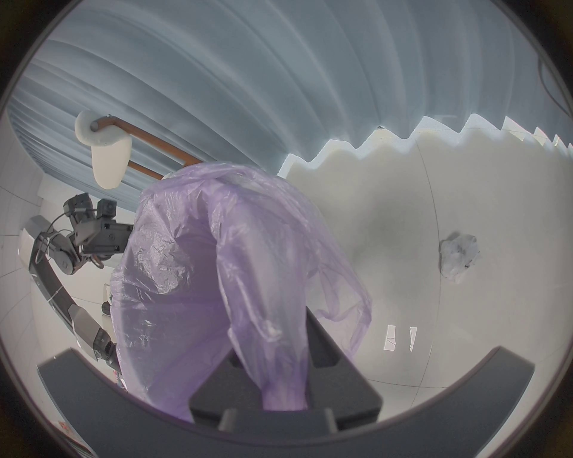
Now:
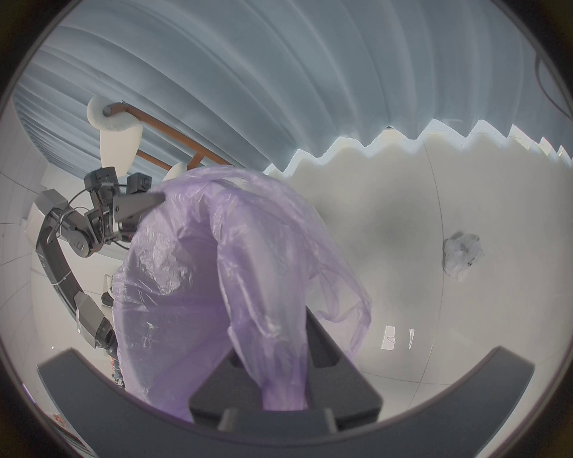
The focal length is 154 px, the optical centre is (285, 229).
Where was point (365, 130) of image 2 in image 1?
[355, 131]
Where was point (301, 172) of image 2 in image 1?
[292, 176]
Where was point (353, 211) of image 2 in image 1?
[345, 215]
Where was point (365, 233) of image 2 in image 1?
[358, 237]
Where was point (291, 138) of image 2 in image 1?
[281, 143]
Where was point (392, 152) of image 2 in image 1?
[384, 152]
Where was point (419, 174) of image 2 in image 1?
[412, 174]
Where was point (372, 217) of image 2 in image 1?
[365, 220]
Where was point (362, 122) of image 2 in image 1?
[351, 123]
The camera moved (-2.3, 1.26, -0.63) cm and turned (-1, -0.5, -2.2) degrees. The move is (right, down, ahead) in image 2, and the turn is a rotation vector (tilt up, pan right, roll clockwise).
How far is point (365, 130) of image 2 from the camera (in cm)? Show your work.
In image 1: (355, 131)
Lens distortion: too large to triangulate
Estimated depth ≈ 42.8 cm
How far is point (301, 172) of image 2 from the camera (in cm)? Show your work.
In image 1: (292, 176)
Lens distortion: small
Without the rotation = (292, 176) rotated by (1, 0.5, 2.2) degrees = (295, 173)
Disparity in x = 295 - 301 = -6 px, too small to triangulate
Estimated depth ≈ 67.3 cm
